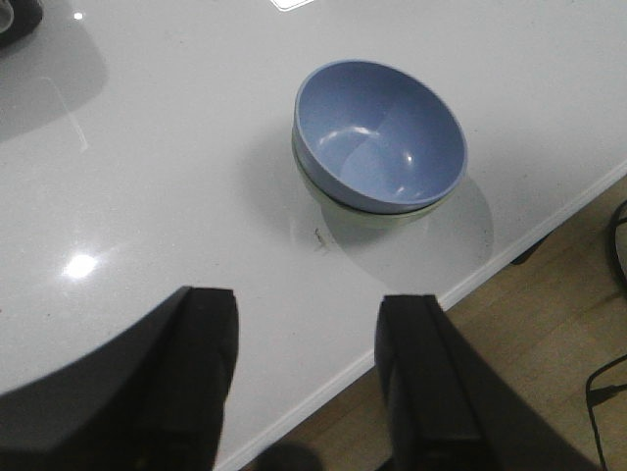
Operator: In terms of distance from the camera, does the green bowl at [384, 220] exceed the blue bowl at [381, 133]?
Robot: no
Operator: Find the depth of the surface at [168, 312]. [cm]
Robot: Depth: 10.1 centimeters.
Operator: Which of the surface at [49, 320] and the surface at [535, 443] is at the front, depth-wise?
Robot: It looks like the surface at [535, 443] is nearer.
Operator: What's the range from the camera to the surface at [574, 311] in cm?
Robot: Roughly 120.7 centimeters.
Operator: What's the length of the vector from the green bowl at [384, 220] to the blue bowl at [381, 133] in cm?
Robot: 10.5 centimeters
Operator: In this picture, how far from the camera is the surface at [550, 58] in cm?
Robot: The surface at [550, 58] sits about 50.4 centimeters away.
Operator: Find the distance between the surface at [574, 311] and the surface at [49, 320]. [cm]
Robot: Just about 121.4 centimeters.
